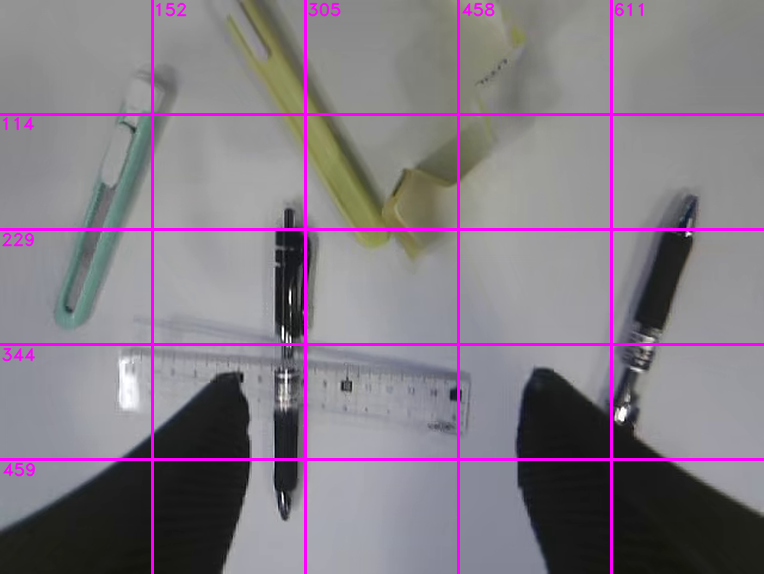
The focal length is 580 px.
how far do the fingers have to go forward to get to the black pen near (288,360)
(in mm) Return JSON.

{"result_mm": 131}

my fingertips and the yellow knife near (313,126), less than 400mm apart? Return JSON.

{"result": true}

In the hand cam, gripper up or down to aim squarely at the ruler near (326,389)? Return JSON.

{"result": "down"}

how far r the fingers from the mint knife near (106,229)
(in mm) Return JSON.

{"result_mm": 216}

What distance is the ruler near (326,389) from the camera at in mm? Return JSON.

{"result_mm": 272}

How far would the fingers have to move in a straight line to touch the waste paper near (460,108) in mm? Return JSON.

{"result_mm": 162}

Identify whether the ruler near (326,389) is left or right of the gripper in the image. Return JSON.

{"result": "left"}

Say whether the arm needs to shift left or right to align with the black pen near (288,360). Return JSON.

{"result": "left"}

